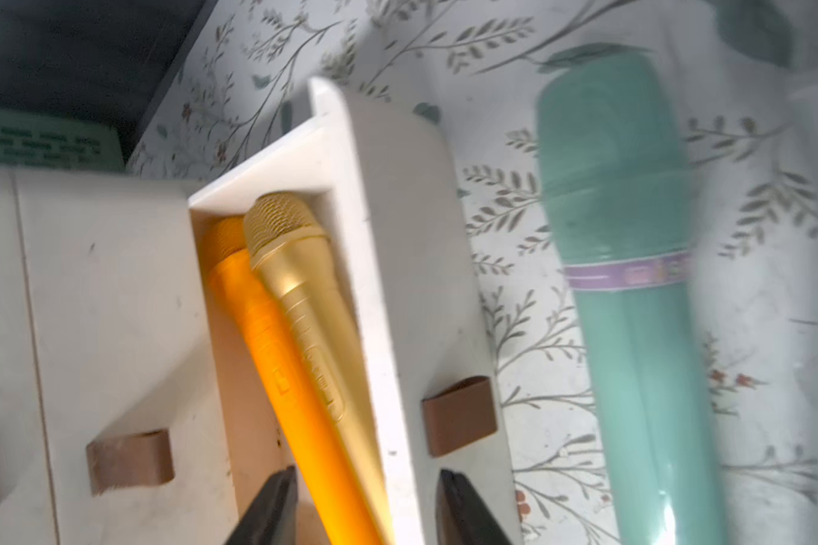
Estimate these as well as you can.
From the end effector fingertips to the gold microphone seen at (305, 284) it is 142 millimetres.
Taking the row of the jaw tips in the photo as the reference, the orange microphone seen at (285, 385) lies above it.
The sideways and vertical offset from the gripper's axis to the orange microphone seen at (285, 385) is 53 millimetres to the left and 83 millimetres down.
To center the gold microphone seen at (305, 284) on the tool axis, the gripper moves 38 millimetres to the left and 22 millimetres down.
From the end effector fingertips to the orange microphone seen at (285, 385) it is 161 millimetres.
